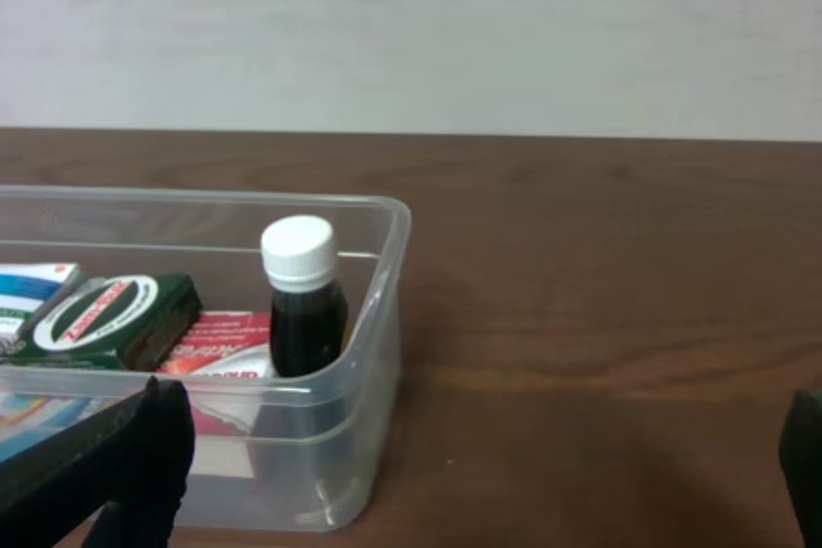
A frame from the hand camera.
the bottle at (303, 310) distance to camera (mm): 243
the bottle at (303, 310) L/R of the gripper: left
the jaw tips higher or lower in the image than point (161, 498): higher
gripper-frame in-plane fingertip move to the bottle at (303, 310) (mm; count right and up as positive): -75, -65
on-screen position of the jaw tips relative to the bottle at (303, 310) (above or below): below
